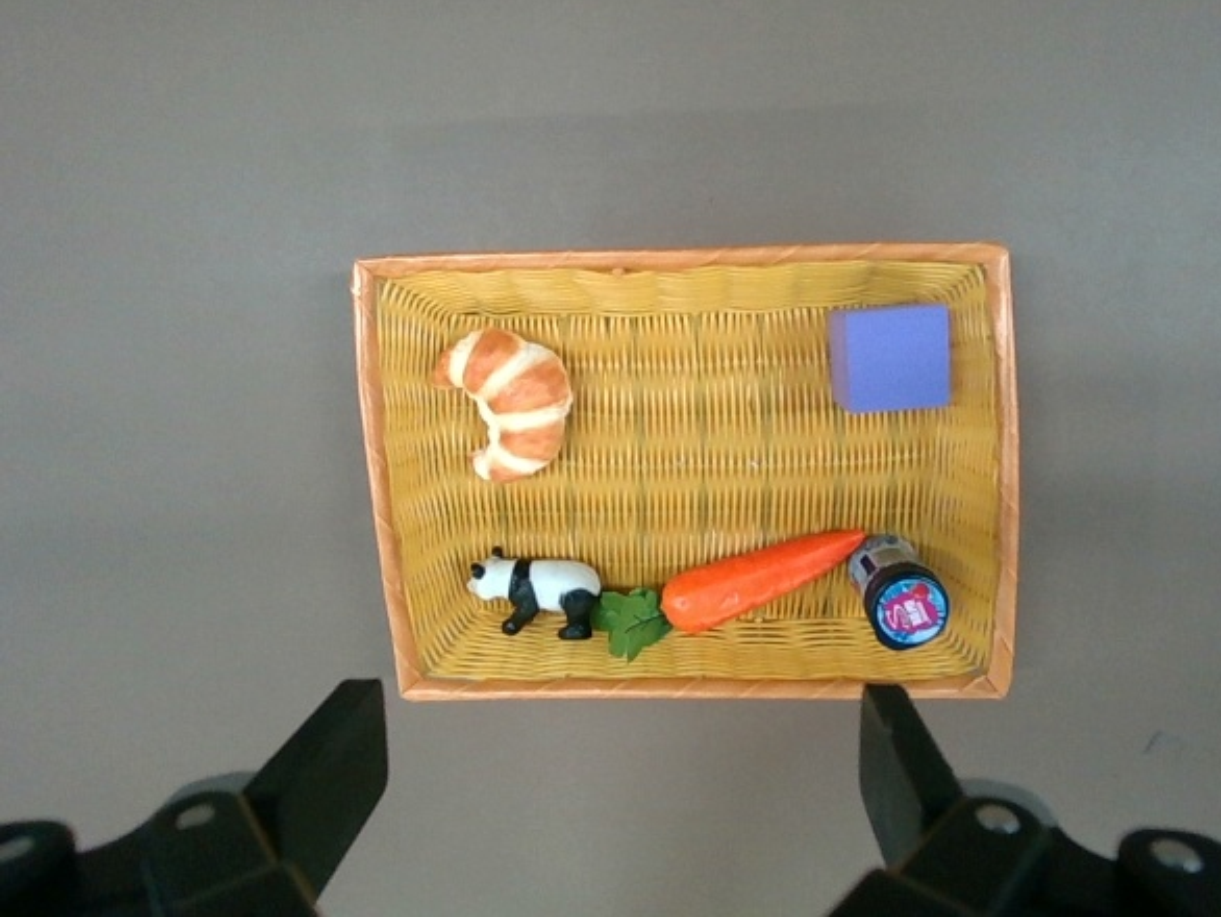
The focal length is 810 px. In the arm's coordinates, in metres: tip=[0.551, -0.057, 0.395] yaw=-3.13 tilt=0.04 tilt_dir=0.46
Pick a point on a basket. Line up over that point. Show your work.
Basket: at (711, 442)
Spot straight below the gripper: (679, 456)
Error right in the image ≈ 0.022 m
Error up in the image ≈ 0.010 m
Image right, in the arm's axes = (cos(yaw), sin(yaw)) = (cos(-3.13), sin(-3.13)) = (-1.000, -0.012)
Image up, in the arm's axes = (-sin(yaw), cos(yaw)) = (0.012, -1.000)
Move = error right · image right + error up · image up = 0.022 · (-1.000, -0.012) + 0.010 · (0.012, -1.000) = (-0.022, -0.010) m
Target = tip + move = (0.551, -0.057) + (-0.022, -0.010) = (0.529, -0.067) m
Length of the move = √((-0.022)² + (-0.010)²) = 0.024 m
Lined up to begin with (within 0.02 m)? 0.024 ≥ 0.02, so no
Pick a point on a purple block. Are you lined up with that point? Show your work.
Purple block: at (886, 353)
Spot straight below the gripper: (679, 456)
Error right in the image ≈ 0.126 m
Error up in the image ≈ 0.070 m
Image right, in the arm's axes = (cos(yaw), sin(yaw)) = (cos(-3.13), sin(-3.13)) = (-1.000, -0.012)
Image up, in the arm's axes = (-sin(yaw), cos(yaw)) = (0.012, -1.000)
Move = error right · image right + error up · image up = 0.126 · (-1.000, -0.012) + 0.070 · (0.012, -1.000) = (-0.125, -0.072) m
Target = tip + move = (0.551, -0.057) + (-0.125, -0.072) = (0.426, -0.129) m
Length of the move = √((-0.125)² + (-0.072)²) = 0.144 m
Lined up (within 0.02 m)? 0.144 ≥ 0.02, so no
